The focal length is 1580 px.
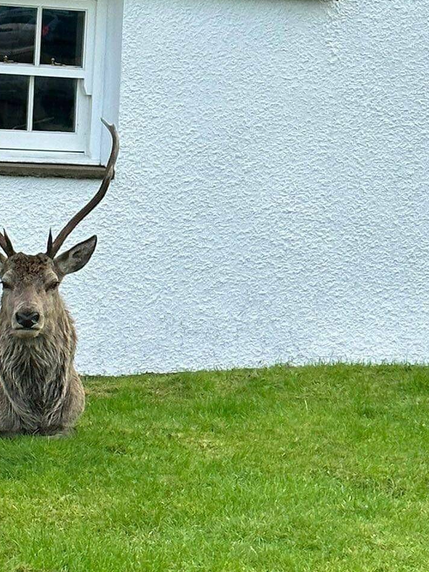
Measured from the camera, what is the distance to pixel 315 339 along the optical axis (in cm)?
1364

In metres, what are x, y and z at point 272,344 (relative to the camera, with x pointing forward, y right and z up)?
(13.53, 0.49, -0.50)

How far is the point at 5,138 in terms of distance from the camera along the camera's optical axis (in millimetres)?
13294

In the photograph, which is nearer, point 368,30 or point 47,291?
point 47,291

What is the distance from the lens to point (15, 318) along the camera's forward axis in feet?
34.6

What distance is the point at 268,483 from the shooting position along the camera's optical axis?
9407 mm

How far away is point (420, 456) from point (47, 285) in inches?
109

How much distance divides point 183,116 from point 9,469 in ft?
14.9

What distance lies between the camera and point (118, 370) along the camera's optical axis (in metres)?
13.2

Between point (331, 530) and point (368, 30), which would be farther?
point (368, 30)

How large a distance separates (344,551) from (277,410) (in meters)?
3.37

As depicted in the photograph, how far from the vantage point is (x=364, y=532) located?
848cm

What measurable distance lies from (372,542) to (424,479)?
139 cm

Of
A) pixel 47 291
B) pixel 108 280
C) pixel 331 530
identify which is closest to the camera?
pixel 331 530

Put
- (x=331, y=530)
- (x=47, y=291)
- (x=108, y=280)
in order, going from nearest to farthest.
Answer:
(x=331, y=530) → (x=47, y=291) → (x=108, y=280)

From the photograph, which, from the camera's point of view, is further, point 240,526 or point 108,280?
point 108,280

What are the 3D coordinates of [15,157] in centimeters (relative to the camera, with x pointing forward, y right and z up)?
(1321, -166, 107)

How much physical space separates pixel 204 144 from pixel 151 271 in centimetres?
116

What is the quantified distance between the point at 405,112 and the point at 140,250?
8.77 feet

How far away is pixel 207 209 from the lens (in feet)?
43.8

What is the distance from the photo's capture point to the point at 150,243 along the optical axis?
13199 millimetres

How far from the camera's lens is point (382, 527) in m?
8.60

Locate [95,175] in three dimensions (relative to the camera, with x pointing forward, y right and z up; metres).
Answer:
(13.10, -0.98, 0.91)
